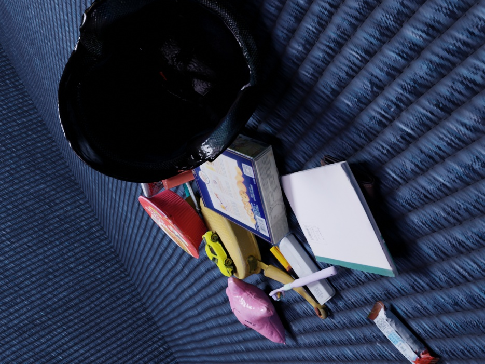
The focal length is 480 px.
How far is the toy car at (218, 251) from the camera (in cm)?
97.8
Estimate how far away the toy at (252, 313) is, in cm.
101.2
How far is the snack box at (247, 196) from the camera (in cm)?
79.2
